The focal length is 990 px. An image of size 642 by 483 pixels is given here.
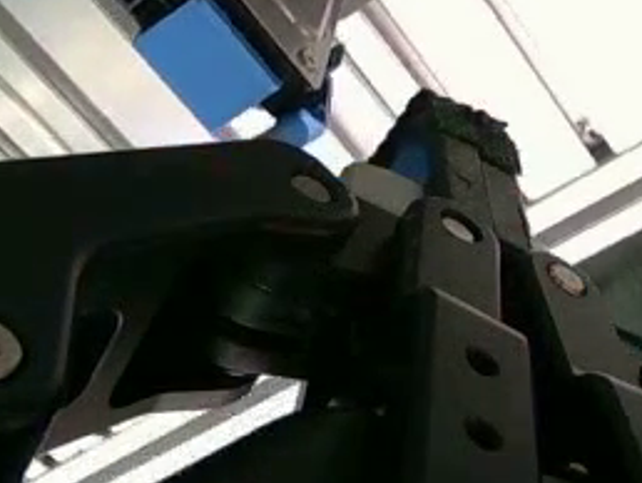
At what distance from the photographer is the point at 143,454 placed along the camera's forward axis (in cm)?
50.7

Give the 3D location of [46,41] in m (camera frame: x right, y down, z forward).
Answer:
(-0.106, -0.078, 0.387)

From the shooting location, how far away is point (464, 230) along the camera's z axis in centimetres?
12.3

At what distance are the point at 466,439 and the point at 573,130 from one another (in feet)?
1.057

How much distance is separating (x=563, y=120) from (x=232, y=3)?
0.692 ft

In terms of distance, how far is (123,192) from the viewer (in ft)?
0.321

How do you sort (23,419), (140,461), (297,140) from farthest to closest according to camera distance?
(140,461), (297,140), (23,419)

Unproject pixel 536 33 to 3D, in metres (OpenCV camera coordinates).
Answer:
(0.081, -0.078, 0.365)

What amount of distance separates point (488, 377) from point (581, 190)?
0.320 meters

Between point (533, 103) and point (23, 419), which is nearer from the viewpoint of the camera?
point (23, 419)

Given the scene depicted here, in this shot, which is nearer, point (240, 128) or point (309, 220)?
point (309, 220)

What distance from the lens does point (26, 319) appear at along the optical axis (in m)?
0.079

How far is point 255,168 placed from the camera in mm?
111

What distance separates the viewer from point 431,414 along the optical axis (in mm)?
82

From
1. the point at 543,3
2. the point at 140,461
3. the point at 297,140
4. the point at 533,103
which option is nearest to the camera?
the point at 297,140

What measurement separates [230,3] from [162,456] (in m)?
0.344

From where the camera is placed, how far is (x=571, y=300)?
0.121m

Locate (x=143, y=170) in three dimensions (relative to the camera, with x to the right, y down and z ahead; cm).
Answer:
(-1.8, -0.7, 10.2)

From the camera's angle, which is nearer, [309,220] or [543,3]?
[309,220]

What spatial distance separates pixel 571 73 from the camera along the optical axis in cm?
37.2

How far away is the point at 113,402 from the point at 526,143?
1.018 feet

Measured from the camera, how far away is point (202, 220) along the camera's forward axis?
100mm

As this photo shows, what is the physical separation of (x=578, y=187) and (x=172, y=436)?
0.773ft
